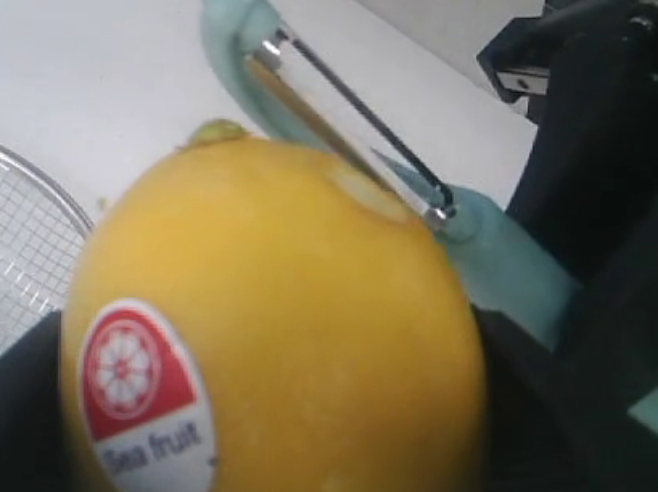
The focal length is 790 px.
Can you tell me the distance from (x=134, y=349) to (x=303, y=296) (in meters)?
0.019

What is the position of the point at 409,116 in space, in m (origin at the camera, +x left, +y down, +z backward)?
(-0.066, -0.106, -0.648)

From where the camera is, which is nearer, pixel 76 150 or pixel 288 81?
pixel 288 81

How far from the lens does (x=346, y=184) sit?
0.096m

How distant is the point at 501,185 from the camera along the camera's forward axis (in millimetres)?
656

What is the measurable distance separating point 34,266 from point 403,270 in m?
0.299

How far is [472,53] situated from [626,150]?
0.624m

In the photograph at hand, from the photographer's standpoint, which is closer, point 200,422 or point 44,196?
point 200,422

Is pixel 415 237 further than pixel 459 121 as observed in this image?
No

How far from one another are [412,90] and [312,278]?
60.7cm

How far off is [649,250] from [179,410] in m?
0.101

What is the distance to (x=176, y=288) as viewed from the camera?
3.31 inches

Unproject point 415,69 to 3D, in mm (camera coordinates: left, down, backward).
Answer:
(-77, -155, -692)

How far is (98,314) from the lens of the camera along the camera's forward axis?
0.088 meters

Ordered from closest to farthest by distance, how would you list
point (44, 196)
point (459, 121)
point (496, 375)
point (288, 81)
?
point (496, 375), point (288, 81), point (44, 196), point (459, 121)

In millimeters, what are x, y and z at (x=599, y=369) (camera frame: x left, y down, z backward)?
(-48, 22, -152)

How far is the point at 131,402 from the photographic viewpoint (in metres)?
0.084

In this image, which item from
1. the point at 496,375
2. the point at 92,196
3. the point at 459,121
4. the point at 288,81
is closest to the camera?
the point at 496,375

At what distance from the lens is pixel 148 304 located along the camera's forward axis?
8.4cm

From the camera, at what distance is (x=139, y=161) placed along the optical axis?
0.462 metres

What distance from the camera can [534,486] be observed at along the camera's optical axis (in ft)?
0.308

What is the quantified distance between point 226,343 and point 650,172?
12.6cm

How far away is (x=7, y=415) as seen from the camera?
0.086 metres
